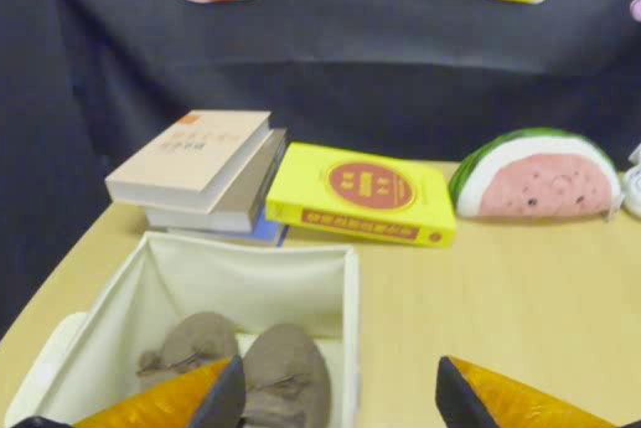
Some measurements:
- Scanning the picture right to left like Arabic text, which would you reach first, the watermelon-slice plush toy or the yellow book?
= the watermelon-slice plush toy
- If you widened the canvas to add room next to the yellow book on the side away from the watermelon-slice plush toy, which edge would you extend, left or right?
= left
